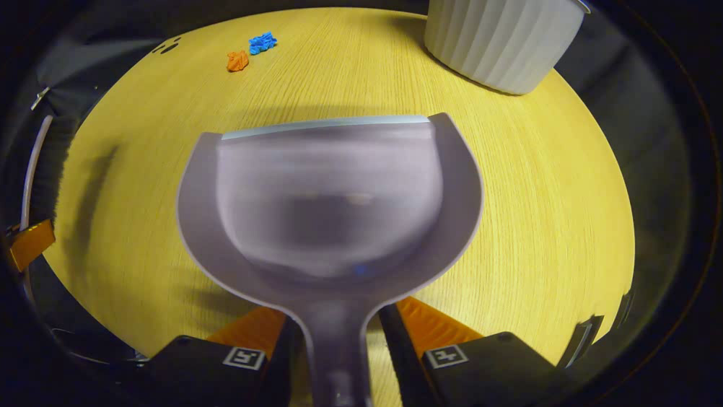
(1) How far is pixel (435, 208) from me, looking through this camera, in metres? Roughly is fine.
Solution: 0.16 m
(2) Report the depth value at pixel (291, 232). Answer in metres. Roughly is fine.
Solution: 0.15 m
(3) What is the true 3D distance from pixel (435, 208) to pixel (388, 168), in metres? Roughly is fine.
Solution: 0.05 m
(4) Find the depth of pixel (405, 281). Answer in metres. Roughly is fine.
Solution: 0.12 m
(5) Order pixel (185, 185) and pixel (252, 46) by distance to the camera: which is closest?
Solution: pixel (185, 185)
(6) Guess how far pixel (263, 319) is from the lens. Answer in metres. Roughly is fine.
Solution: 0.10 m
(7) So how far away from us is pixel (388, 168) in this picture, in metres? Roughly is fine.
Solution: 0.16 m
